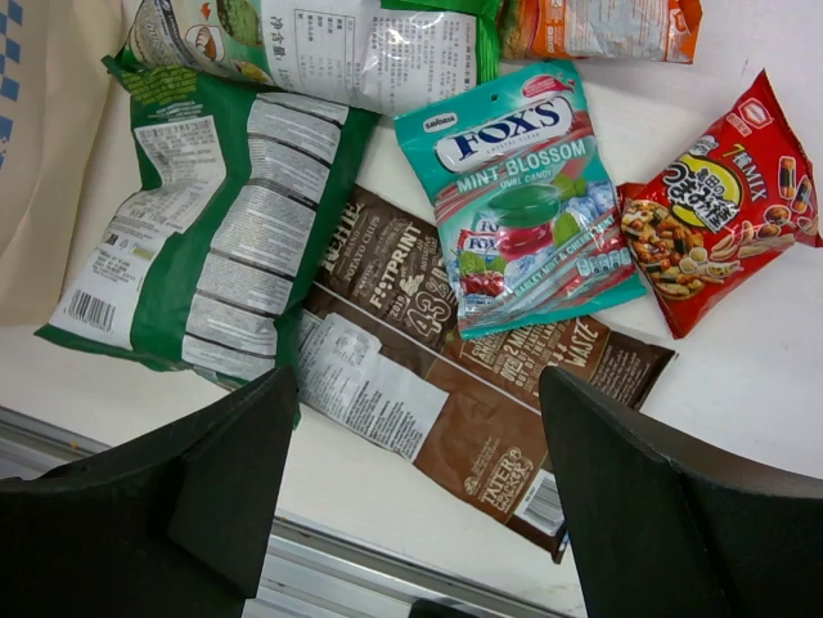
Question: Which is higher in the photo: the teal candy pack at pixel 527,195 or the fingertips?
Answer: The teal candy pack at pixel 527,195 is higher in the photo.

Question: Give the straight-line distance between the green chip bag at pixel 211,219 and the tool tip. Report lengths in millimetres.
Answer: The green chip bag at pixel 211,219 is located 237 millimetres from the end effector's fingertips.

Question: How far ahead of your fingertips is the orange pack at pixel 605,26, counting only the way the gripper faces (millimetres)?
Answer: Looking down the gripper's axis, the fingertips are behind the orange pack at pixel 605,26 by 257 millimetres.

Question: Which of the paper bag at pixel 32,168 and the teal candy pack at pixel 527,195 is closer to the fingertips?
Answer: The hand is nearer to either the teal candy pack at pixel 527,195 or the paper bag at pixel 32,168, and that one is the teal candy pack.

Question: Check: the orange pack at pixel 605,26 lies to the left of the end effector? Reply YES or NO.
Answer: NO.

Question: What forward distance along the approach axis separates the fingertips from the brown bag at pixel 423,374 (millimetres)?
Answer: The along-axis distance from the fingertips to the brown bag at pixel 423,374 works out to 125 millimetres.

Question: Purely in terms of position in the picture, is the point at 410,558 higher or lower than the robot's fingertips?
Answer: The point at 410,558 is lower in the picture.

